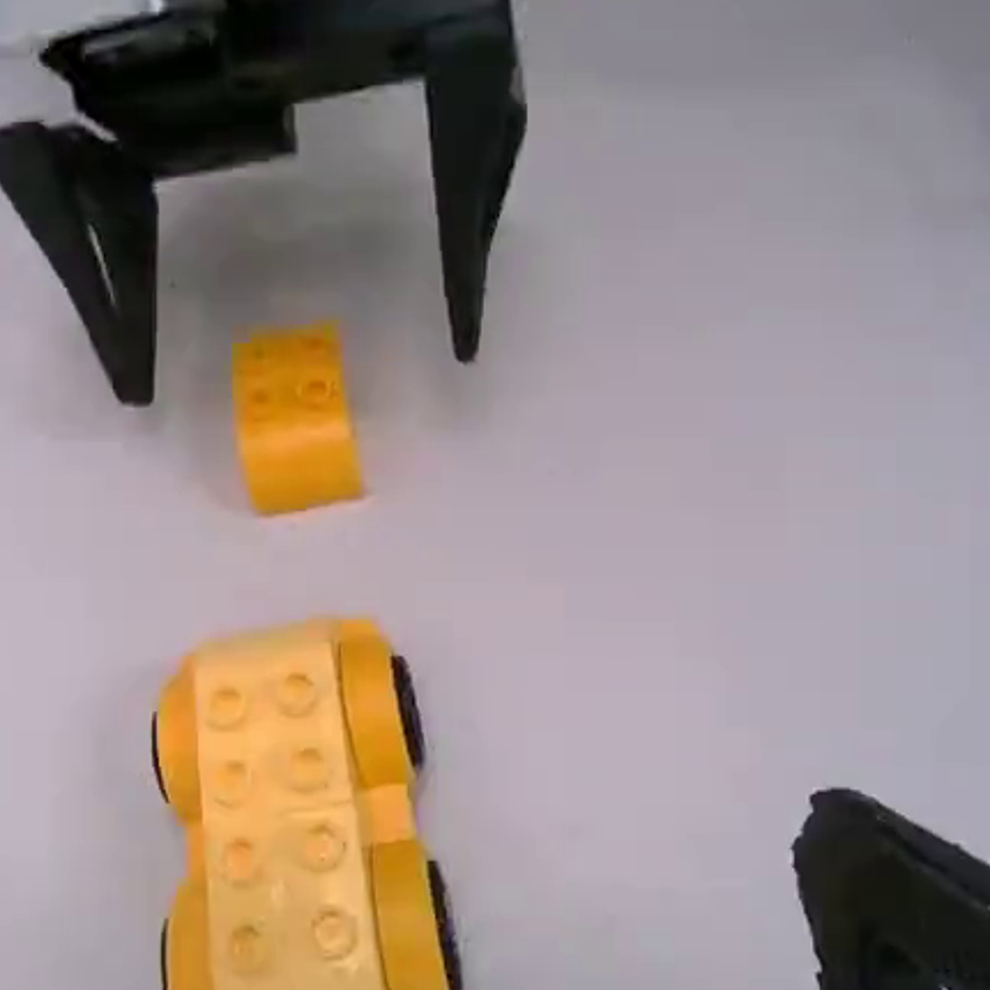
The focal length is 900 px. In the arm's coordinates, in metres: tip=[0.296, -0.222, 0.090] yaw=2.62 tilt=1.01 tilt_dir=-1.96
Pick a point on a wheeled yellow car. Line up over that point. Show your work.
Wheeled yellow car: at (309, 935)
Where the gripper would land: (481, 950)
Gap right in the picture ≈ -0.029 m
Gap up in the picture ≈ 0.000 m
Picture right, in the arm's axes = (cos(yaw), sin(yaw)) = (cos(2.62), sin(2.62)) = (-0.867, 0.498)
Picture up, in the arm's axes = (-sin(yaw), cos(yaw)) = (-0.498, -0.867)
Move = gap right × picture right + gap up × picture up = -0.029 × (-0.867, 0.498) + 0.000 × (-0.498, -0.867) = (0.025, -0.014) m
Goal = tip + move = (0.296, -0.222) + (0.025, -0.014) = (0.321, -0.236) m
Distance to move = √(0.025² + (-0.014)²) = 0.029 m
Lined up already (within 0.02 m)? 0.029 ≥ 0.02, so no
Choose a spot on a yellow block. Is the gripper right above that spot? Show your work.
Yellow block: at (293, 427)
Where the gripper would land: (481, 950)
Gap right in the picture ≈ -0.040 m
Gap up in the picture ≈ 0.130 m
Picture right, in the arm's axes = (cos(yaw), sin(yaw)) = (cos(2.62), sin(2.62)) = (-0.867, 0.498)
Picture up, in the arm's axes = (-sin(yaw), cos(yaw)) = (-0.498, -0.867)
Move = gap right × picture right + gap up × picture up = -0.040 × (-0.867, 0.498) + 0.130 × (-0.498, -0.867) = (-0.030, -0.133) m
Goal = tip + move = (0.296, -0.222) + (-0.030, -0.133) = (0.266, -0.355) m
Distance to move = √((-0.030)² + (-0.133)²) = 0.136 m
Lined up (within 0.02 m)? 0.136 ≥ 0.02, so no
